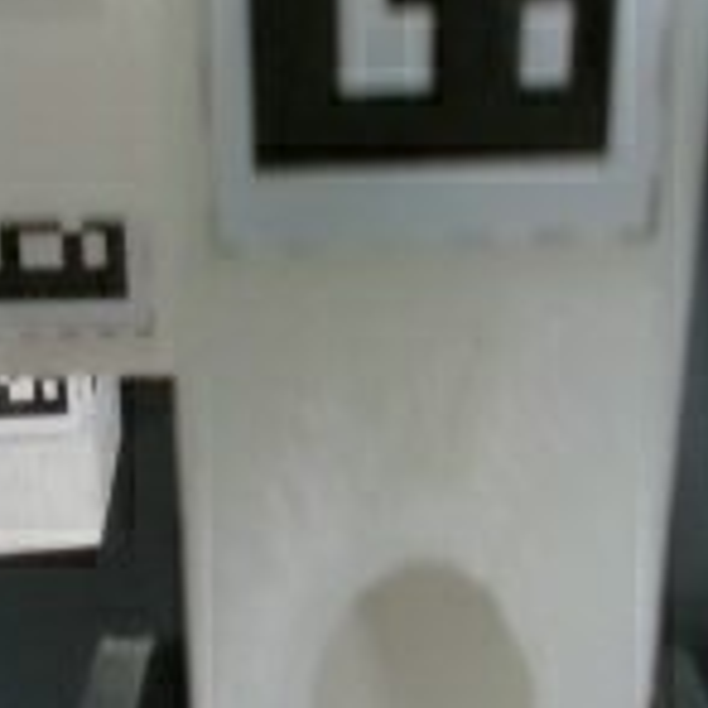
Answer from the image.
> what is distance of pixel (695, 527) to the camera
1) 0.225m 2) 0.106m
1
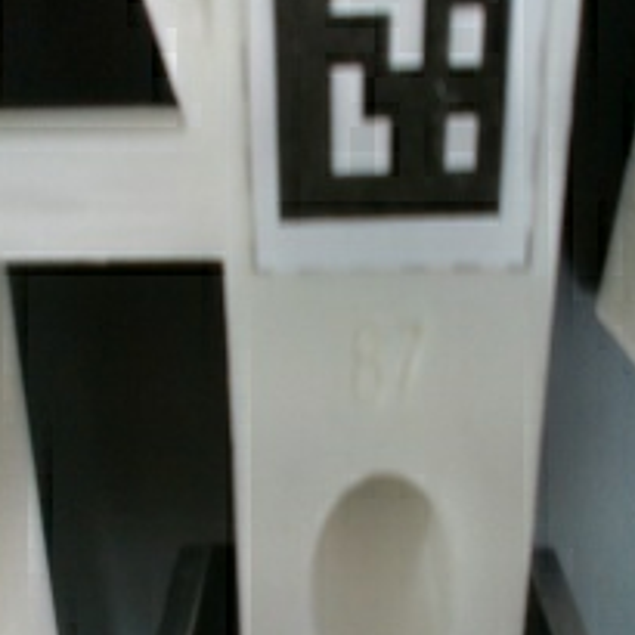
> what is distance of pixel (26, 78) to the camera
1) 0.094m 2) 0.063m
1
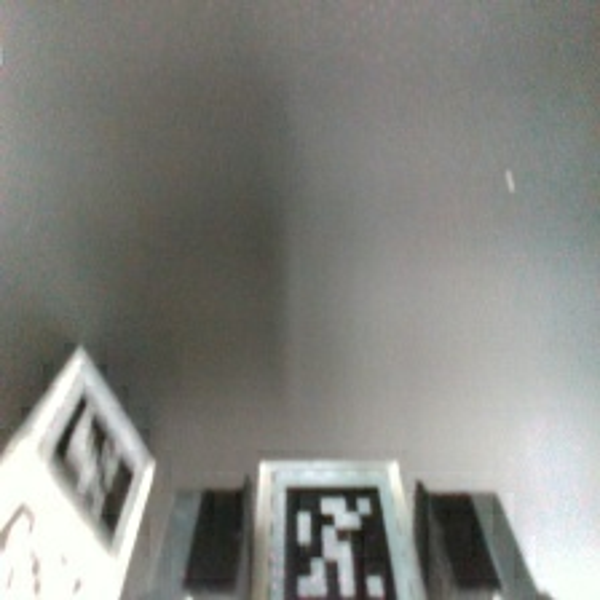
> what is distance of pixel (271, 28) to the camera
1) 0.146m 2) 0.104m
2
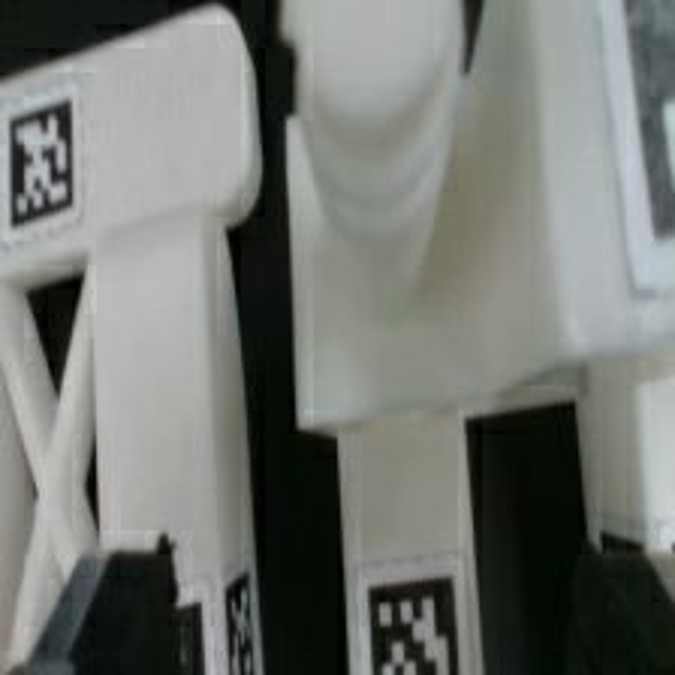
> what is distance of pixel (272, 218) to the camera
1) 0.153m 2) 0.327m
1
